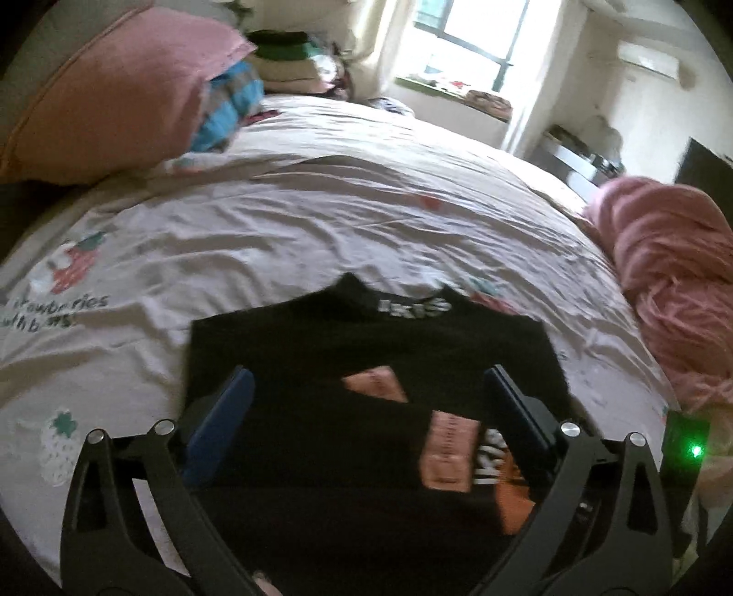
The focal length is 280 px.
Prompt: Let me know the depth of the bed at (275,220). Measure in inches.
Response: The camera is 14.9 in from the bed at (275,220).

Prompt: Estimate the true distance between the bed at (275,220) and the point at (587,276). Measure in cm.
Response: Straight line: 67.3 cm.

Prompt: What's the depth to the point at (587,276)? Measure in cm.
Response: 52.2 cm.

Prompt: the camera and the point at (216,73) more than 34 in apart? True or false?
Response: False.

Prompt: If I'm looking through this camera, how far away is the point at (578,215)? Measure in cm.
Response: It's about 89.2 cm away.

